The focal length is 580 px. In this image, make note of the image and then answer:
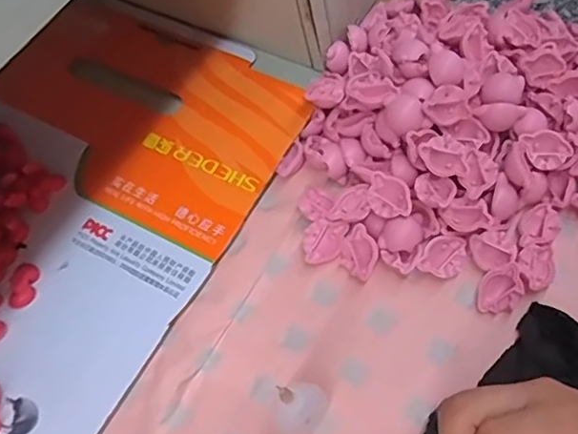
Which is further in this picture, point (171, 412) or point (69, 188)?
point (69, 188)

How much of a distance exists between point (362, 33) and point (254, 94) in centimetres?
10.4

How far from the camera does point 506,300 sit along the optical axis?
1.216 ft

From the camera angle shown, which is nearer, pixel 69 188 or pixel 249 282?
pixel 249 282

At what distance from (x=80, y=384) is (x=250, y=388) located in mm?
108

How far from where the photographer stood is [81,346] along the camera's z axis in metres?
0.414

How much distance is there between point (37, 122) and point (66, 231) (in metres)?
0.106

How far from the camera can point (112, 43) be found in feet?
1.733

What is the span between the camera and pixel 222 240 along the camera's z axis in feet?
1.400

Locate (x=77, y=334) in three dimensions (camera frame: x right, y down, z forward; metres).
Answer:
(-0.137, 0.078, 0.418)

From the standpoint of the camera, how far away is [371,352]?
1.254ft

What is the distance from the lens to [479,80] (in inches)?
15.85

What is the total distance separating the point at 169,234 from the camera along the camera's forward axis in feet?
1.427

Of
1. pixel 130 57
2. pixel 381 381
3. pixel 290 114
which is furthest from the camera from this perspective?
pixel 130 57

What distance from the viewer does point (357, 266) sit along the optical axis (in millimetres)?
404

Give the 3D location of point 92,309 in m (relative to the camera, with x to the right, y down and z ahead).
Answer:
(-0.130, 0.062, 0.424)

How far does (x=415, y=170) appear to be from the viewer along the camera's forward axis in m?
0.406

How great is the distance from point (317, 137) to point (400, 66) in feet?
0.270

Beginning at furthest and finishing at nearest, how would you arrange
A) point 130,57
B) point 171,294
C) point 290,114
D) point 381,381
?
point 130,57, point 290,114, point 171,294, point 381,381

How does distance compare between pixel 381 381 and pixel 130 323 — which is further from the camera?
pixel 130 323

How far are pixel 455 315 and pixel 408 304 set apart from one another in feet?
0.107

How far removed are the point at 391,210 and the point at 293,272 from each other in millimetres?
84

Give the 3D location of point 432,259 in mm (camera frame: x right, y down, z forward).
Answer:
(100, 30, 394)
